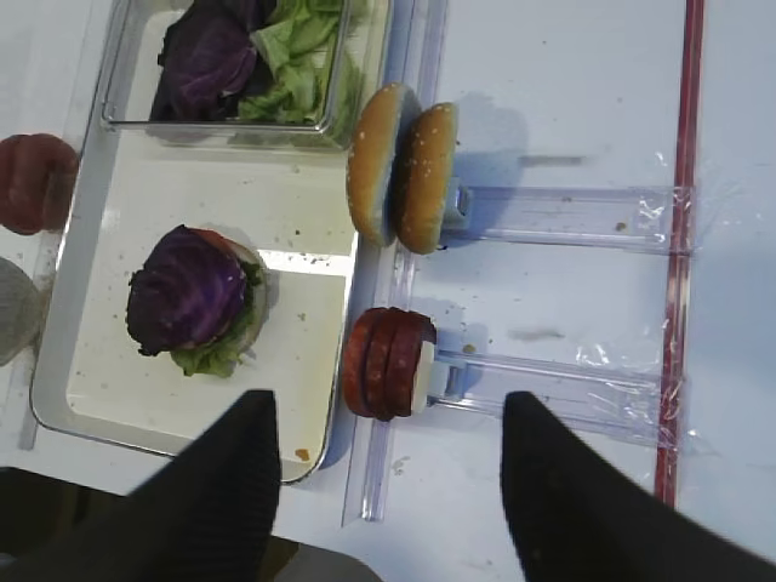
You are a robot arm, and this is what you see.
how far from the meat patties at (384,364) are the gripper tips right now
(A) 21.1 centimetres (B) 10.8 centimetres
A

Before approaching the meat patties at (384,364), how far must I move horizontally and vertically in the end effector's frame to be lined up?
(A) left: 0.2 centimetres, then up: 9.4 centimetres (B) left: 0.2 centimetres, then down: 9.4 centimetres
B

